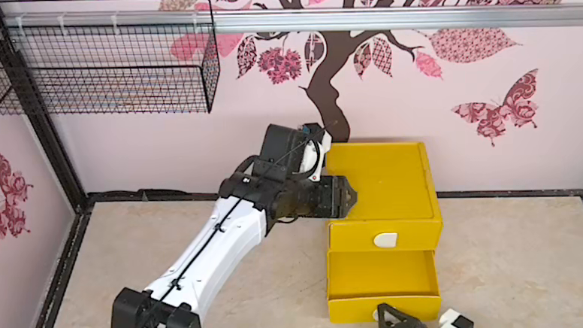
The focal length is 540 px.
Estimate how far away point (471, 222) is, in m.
1.188
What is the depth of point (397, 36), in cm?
100.9
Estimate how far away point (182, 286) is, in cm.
58.3
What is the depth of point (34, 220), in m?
1.065
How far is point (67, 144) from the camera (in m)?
1.177
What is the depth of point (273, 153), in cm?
74.5
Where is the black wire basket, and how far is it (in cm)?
(16, 70), 99.7 cm
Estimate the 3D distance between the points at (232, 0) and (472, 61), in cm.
46.2
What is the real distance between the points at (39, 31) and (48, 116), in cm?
21.0
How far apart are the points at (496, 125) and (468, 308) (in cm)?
40.4
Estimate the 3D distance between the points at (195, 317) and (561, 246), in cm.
88.8
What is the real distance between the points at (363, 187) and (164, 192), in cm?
52.7
